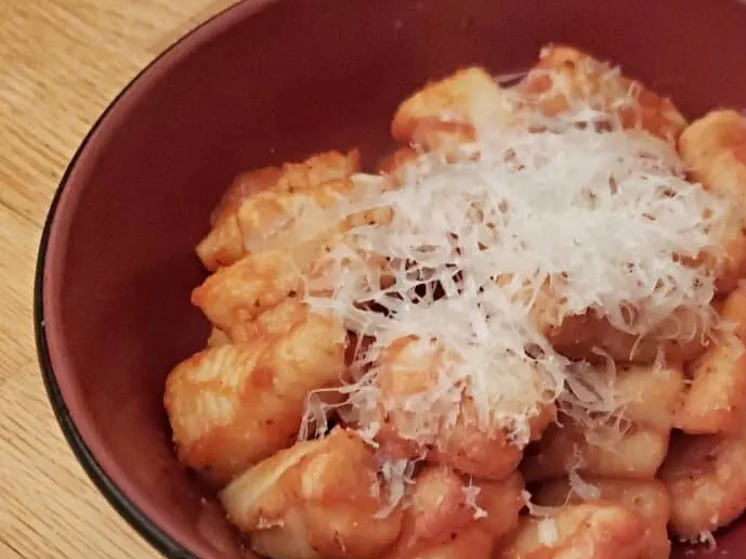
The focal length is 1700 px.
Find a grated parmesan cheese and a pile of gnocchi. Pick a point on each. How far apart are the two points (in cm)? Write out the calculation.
Grated parmesan cheese: at (502, 272), depth ≈ 28.5 cm
Pile of gnocchi: at (508, 417), depth ≈ 26.8 cm
Gap across the image ≈ 2.4 cm
Depth gap = 28.5 − 26.8 = 1.7 cm
Straight-line distance = √(gap across the image² + depth gap²) = √(2.4² + 1.7²) = 2.9 cm
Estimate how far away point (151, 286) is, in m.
0.303
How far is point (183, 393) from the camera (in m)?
0.283
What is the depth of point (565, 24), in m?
0.337
